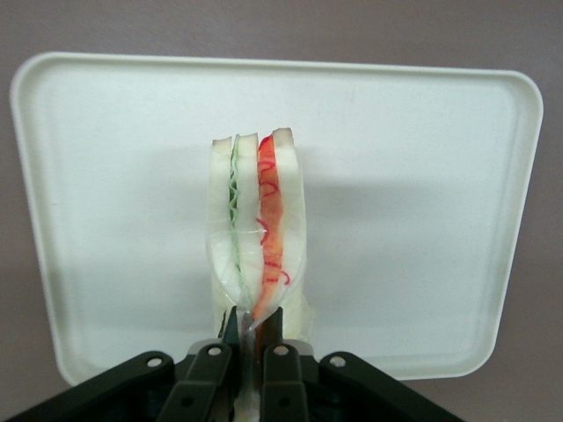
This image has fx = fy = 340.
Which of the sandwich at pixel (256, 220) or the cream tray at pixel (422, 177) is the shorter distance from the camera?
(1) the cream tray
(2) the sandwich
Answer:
2
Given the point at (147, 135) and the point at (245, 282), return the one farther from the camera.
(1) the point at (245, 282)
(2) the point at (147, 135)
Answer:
2
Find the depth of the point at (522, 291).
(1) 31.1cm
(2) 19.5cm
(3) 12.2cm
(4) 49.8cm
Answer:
1
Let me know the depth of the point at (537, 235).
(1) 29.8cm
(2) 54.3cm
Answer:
1
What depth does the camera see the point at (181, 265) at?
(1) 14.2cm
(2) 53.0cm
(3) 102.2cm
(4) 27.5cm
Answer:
4
